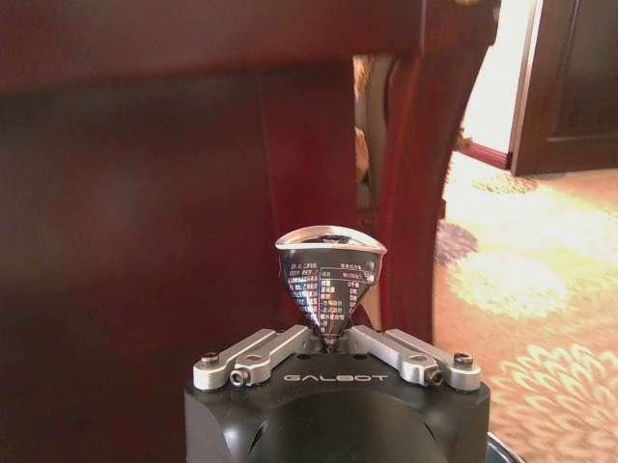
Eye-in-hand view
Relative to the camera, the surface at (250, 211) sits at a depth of 80.0 cm.
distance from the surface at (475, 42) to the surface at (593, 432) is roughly 74.5 cm
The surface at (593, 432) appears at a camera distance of 68.3 cm.
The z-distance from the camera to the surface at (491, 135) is 202.4 cm.
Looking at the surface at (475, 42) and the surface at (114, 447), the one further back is the surface at (114, 447).
